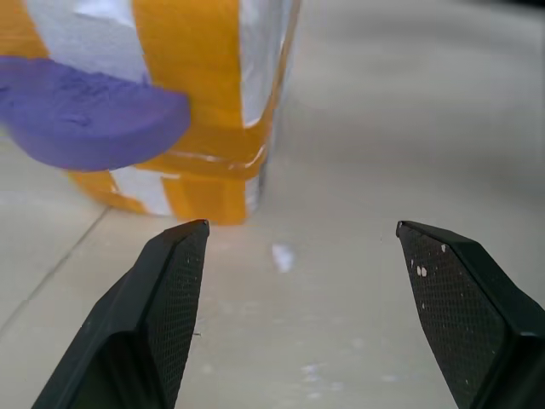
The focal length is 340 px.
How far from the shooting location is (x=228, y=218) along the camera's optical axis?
0.29 meters

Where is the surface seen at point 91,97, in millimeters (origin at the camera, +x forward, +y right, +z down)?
(152, -82, -50)

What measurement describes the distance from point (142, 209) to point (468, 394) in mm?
278

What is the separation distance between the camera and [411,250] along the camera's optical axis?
0.09 meters

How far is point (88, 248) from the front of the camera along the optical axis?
0.28m

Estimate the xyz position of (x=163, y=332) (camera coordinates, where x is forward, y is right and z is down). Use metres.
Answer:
(0.065, -0.021, 0.025)

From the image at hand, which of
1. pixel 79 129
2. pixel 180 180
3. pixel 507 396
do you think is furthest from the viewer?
pixel 180 180

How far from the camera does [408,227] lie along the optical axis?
97 millimetres

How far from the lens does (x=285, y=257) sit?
280 mm

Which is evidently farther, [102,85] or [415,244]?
[102,85]

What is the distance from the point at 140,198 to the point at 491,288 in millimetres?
265

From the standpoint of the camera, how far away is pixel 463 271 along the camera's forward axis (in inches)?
2.75

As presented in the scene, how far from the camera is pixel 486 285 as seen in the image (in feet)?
0.21

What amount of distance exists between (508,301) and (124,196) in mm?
277

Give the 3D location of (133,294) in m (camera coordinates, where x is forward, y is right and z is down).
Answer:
(0.063, -0.026, 0.017)

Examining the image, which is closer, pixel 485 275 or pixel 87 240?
pixel 485 275

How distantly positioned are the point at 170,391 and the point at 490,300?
65 millimetres

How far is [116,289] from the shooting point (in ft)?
0.21

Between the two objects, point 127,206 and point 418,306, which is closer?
point 418,306

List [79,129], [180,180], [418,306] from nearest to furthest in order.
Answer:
[418,306]
[79,129]
[180,180]

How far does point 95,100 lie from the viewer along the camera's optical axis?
0.497 feet

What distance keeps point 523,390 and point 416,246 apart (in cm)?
3.9
